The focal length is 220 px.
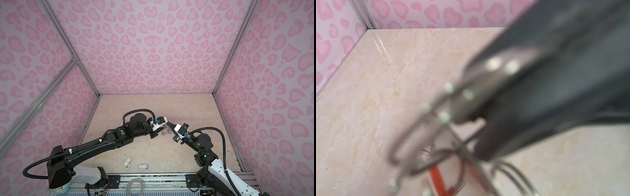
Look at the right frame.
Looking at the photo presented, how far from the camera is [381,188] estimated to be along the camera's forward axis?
36.3 cm

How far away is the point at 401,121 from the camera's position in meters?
0.45

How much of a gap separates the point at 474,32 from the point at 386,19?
1.119ft

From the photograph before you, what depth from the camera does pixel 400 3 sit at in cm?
66.1

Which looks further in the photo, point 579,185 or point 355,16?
point 355,16

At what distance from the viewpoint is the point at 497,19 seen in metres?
0.66

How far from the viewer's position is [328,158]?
41.1 centimetres

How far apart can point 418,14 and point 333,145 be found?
452 millimetres

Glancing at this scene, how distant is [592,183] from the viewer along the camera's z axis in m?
0.34

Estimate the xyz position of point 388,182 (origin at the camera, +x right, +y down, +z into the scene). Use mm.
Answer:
(-154, 143, 369)

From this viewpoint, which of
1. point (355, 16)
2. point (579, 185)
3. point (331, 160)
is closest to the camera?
point (579, 185)

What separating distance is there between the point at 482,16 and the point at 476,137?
0.63 metres

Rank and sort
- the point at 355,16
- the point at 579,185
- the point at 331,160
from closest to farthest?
the point at 579,185, the point at 331,160, the point at 355,16

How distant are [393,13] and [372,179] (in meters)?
0.53

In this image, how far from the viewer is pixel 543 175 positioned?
357 mm

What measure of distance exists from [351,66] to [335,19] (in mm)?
153

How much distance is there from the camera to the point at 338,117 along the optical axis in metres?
0.47

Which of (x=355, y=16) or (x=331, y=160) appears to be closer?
(x=331, y=160)

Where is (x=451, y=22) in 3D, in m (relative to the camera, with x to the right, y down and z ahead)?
(-0.073, -0.223, 0.686)

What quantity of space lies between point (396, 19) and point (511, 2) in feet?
1.22

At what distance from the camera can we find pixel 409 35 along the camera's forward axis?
634mm

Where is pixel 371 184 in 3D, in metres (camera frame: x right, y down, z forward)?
(-0.186, 0.149, 0.369)
